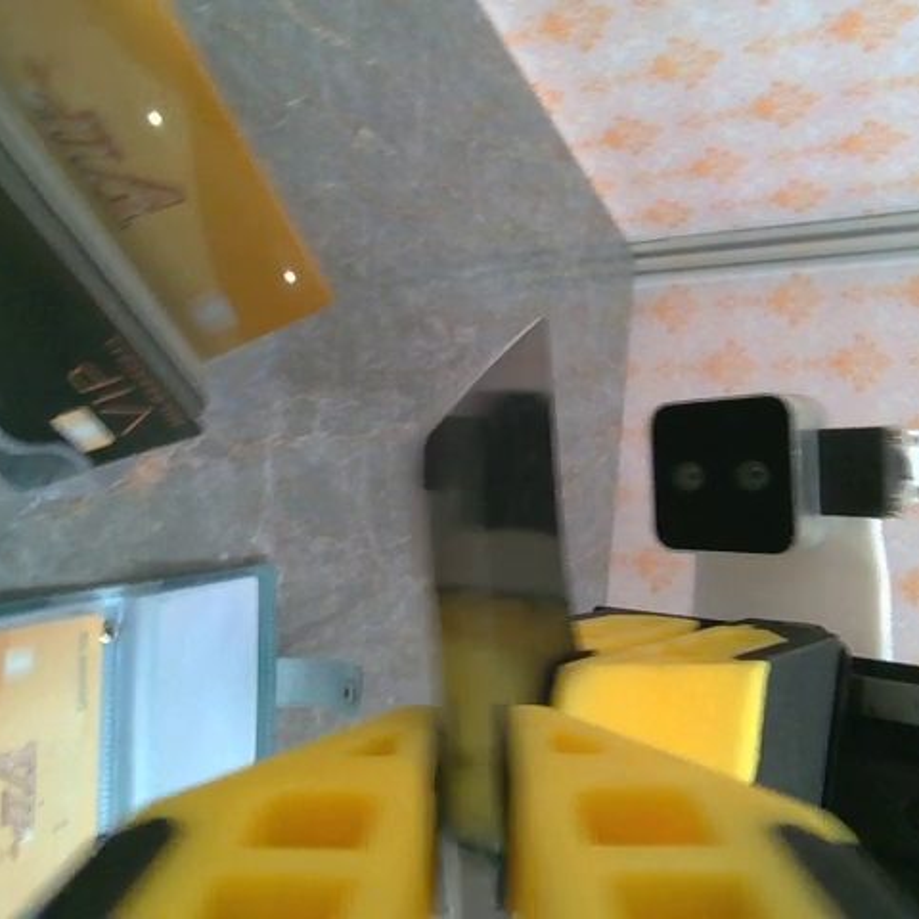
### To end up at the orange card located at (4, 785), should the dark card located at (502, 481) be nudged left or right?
left

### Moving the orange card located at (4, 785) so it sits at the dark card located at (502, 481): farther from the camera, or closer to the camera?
closer

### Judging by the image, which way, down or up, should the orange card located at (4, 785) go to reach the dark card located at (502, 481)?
up

